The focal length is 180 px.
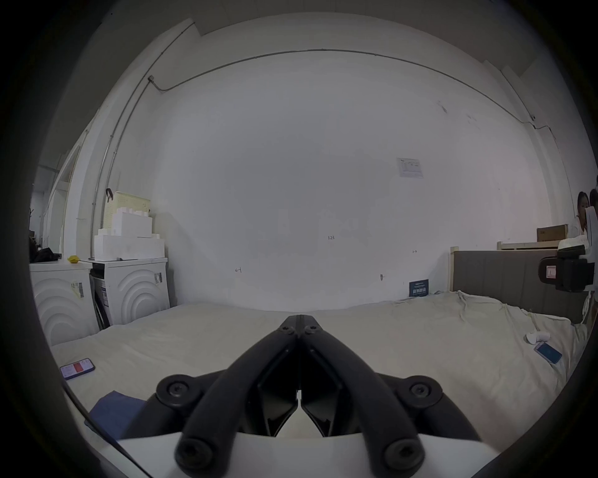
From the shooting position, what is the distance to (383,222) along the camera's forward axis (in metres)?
1.125

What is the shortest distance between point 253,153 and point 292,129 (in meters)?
0.357

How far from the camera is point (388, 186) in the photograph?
1.133 m

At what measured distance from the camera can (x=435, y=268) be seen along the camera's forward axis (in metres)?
1.071

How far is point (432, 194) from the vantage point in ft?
3.612

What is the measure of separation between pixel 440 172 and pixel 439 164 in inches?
3.35

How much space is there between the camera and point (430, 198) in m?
1.101

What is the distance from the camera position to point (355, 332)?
69.6 cm

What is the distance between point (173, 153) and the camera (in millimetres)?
1295

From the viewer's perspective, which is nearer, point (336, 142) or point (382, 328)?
point (382, 328)

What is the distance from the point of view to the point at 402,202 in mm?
1120

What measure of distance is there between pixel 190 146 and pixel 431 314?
217.6cm

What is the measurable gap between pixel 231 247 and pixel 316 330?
1212mm

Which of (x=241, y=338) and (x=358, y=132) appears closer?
(x=241, y=338)

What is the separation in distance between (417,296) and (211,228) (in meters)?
1.606

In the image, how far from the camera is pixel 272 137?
1216 millimetres

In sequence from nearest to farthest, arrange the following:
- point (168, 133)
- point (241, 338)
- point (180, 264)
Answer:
point (241, 338)
point (180, 264)
point (168, 133)

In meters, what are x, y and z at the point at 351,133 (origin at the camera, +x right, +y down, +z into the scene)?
(0.404, -0.822, 1.170)

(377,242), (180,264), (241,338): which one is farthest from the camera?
(180,264)

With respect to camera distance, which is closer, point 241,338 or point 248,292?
point 241,338

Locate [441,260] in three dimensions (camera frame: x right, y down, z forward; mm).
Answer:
(1096, 161, 1070)

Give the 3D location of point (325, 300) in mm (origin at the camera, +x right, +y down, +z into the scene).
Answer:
(171, 406, 1123)

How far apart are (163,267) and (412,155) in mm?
2129
